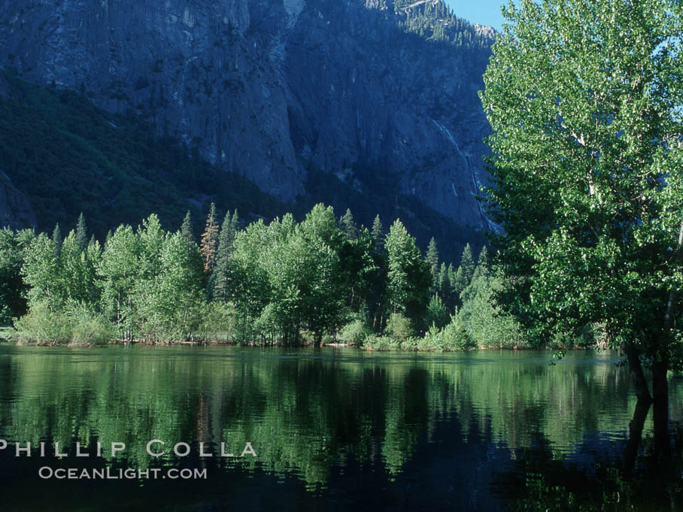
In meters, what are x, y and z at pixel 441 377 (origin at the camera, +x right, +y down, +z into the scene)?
(6.76, 8.25, 42.75)

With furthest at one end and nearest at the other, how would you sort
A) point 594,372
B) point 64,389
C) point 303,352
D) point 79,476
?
point 303,352 > point 594,372 > point 64,389 > point 79,476

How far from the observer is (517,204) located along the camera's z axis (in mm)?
28012

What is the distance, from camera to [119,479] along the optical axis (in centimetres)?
1449

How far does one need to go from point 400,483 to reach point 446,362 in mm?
46791

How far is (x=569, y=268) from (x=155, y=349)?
55.4 metres

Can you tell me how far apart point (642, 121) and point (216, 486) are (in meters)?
19.9

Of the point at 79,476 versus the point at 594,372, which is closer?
the point at 79,476

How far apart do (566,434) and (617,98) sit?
13.3 meters

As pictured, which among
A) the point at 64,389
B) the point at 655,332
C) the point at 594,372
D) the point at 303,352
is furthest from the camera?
the point at 303,352

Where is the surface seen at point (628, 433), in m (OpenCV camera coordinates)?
(9.98, 6.17, 21.82)

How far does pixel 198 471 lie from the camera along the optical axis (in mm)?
15284

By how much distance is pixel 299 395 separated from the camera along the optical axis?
30.1 metres

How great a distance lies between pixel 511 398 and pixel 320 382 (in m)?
11.2

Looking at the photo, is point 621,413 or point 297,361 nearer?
point 621,413

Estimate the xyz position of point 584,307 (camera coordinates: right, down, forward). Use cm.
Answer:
(870, 183, 2246)

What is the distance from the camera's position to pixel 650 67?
24543mm

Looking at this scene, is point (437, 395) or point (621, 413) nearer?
point (621, 413)

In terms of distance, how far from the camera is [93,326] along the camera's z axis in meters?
71.2

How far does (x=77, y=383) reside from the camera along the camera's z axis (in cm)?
3202

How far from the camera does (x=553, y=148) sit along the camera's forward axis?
25639mm

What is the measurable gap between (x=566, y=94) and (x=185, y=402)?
20.0 meters

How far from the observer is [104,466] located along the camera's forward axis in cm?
1549
